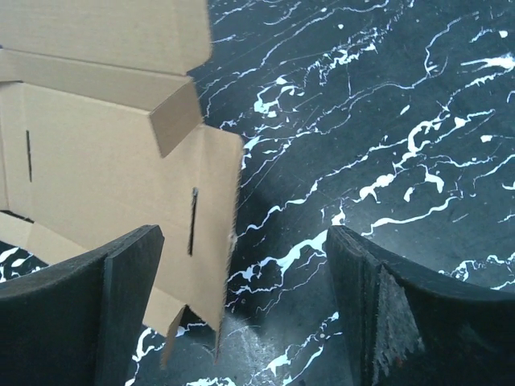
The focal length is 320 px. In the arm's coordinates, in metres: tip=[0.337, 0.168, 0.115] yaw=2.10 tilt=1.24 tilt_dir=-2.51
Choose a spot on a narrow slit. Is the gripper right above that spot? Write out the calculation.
Narrow slit: at (195, 190)
Going straight down, the gripper lands at: (280, 260)
Offset right in the image ≈ -0.038 m
Offset up in the image ≈ 0.035 m
Image right, in the arm's axes = (cos(yaw), sin(yaw)) = (cos(2.10), sin(2.10)) = (-0.505, 0.863)
Image up, in the arm's axes = (-sin(yaw), cos(yaw)) = (-0.863, -0.505)
Move = offset right * image right + offset up * image up = -0.038 * (-0.505, 0.863) + 0.035 * (-0.863, -0.505) = (-0.011, -0.050) m
Goal = tip + move = (0.337, 0.168) + (-0.011, -0.050) = (0.326, 0.118) m
Distance to move = sqrt((-0.011)^2 + (-0.050)^2) = 0.051 m
Lined up (within 0.02 m)? 0.051 >= 0.02, so no
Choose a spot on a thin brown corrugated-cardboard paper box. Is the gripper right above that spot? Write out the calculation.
Thin brown corrugated-cardboard paper box: at (108, 149)
Going straight down, the gripper lands at: (280, 260)
Offset right in the image ≈ -0.107 m
Offset up in the image ≈ 0.073 m
Image right, in the arm's axes = (cos(yaw), sin(yaw)) = (cos(2.10), sin(2.10)) = (-0.505, 0.863)
Image up, in the arm's axes = (-sin(yaw), cos(yaw)) = (-0.863, -0.505)
Move = offset right * image right + offset up * image up = -0.107 * (-0.505, 0.863) + 0.073 * (-0.863, -0.505) = (-0.009, -0.129) m
Goal = tip + move = (0.337, 0.168) + (-0.009, -0.129) = (0.328, 0.039) m
Distance to move = sqrt((-0.009)^2 + (-0.129)^2) = 0.129 m
Lined up (within 0.02 m)? 0.129 >= 0.02, so no
